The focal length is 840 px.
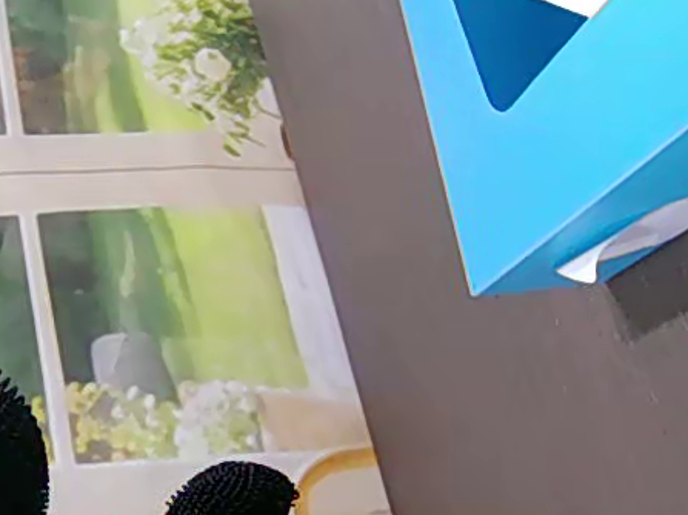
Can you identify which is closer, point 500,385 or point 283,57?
point 500,385

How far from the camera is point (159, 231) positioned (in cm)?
59.7

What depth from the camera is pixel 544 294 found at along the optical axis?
1.273 feet

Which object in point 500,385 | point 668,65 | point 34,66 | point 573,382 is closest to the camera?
point 668,65

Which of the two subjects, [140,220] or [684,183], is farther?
[140,220]

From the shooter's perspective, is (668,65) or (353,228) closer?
(668,65)

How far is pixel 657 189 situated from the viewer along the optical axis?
27.1 centimetres

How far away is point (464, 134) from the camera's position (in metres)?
0.330

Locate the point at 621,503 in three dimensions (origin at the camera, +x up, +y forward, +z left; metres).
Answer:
(-0.098, 0.346, -0.107)

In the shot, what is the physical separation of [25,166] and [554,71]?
1.371 feet

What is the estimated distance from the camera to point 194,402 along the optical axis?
1.726 feet

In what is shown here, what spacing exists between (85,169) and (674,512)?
0.446 meters

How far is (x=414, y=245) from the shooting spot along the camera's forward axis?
0.499 meters

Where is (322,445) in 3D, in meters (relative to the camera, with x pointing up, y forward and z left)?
(-0.121, 0.542, 0.014)

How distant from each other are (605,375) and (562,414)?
3.3 centimetres

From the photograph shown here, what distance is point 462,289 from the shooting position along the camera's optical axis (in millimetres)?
450

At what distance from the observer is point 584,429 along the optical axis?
1.197 feet

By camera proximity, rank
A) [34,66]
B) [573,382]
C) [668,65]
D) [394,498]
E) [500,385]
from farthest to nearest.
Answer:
[34,66]
[394,498]
[500,385]
[573,382]
[668,65]

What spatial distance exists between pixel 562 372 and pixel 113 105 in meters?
0.417

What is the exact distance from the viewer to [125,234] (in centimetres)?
58.5

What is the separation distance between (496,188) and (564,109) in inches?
1.60

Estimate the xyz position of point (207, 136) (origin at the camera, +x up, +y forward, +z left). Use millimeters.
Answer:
(92, 667, 108)

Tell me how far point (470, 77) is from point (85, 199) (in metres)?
0.348
